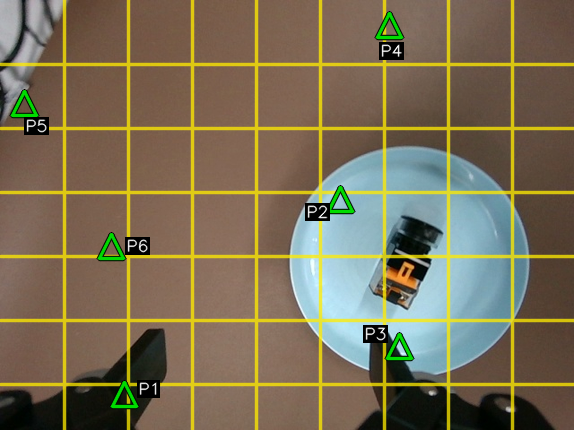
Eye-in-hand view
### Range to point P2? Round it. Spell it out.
Twenty-nine centimetres

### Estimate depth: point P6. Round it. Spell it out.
Thirty-three centimetres

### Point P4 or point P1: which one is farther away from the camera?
Point P4

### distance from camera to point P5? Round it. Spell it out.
Thirty-three centimetres

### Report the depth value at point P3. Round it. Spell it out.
Twenty-nine centimetres

